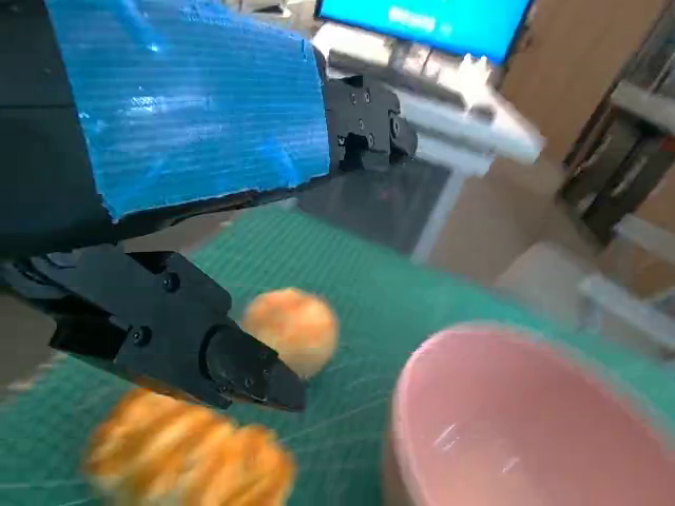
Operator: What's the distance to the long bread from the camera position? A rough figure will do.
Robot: 22 centimeters
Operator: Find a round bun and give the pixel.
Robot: (293,329)
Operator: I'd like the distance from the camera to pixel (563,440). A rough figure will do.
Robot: 30 centimeters
